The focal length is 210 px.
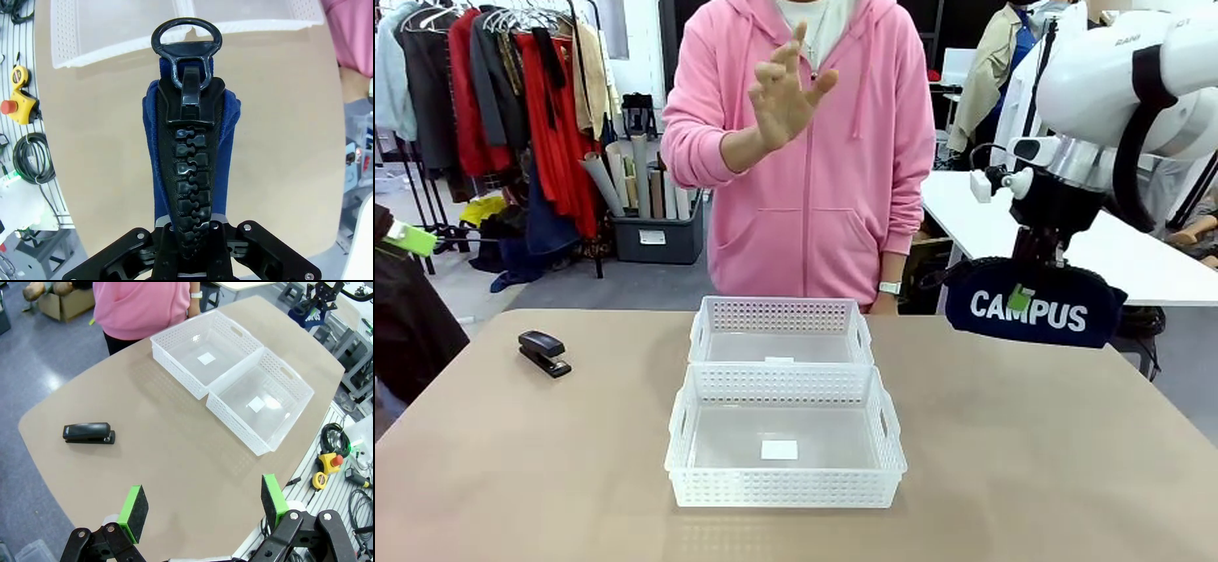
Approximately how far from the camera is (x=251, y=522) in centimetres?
44.4

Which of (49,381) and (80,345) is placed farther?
(80,345)

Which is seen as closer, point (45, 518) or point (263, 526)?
point (263, 526)

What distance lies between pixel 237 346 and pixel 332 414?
22.89 inches

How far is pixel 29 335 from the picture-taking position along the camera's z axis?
1688 mm

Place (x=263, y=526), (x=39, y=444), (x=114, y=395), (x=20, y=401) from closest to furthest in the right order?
1. (x=39, y=444)
2. (x=114, y=395)
3. (x=263, y=526)
4. (x=20, y=401)

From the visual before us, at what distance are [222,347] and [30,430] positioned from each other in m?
0.634

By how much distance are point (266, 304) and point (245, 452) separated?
2.711ft

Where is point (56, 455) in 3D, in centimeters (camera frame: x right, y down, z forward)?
(-30.5, 7.0, 42.4)

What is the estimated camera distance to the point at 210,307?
7.043 ft

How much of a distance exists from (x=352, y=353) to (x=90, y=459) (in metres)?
3.239

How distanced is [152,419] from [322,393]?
636mm

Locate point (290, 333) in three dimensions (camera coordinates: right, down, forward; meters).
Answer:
(0.475, -0.424, 0.829)

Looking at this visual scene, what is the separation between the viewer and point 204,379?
59.5cm

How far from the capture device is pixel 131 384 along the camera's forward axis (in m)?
0.544

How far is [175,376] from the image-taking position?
0.571 meters

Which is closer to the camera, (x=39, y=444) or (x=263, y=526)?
(x=39, y=444)

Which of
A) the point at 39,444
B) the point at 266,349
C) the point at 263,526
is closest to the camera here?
the point at 39,444

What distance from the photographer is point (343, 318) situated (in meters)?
1.600

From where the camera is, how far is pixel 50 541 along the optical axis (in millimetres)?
1035

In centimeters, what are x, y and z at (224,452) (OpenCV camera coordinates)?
(8.9, 6.6, 50.9)

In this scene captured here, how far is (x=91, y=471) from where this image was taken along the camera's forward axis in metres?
0.428

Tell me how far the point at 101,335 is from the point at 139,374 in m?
1.596
